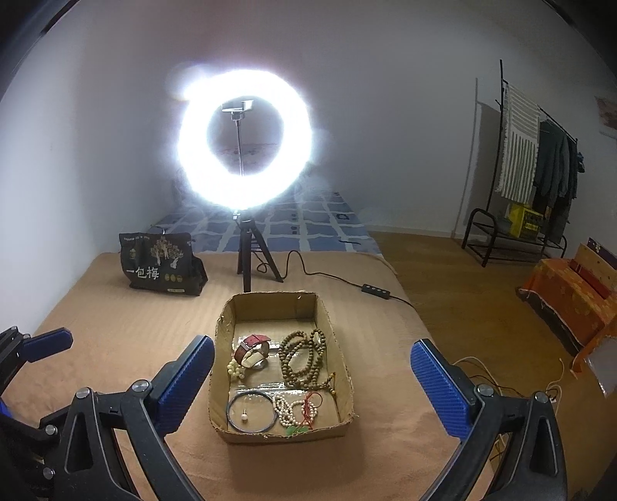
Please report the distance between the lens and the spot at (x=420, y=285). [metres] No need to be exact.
1.22 m
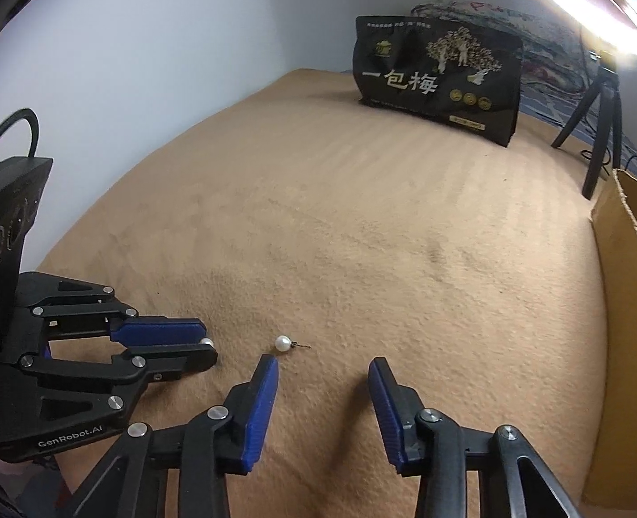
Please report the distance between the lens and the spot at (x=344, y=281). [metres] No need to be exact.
0.16 m
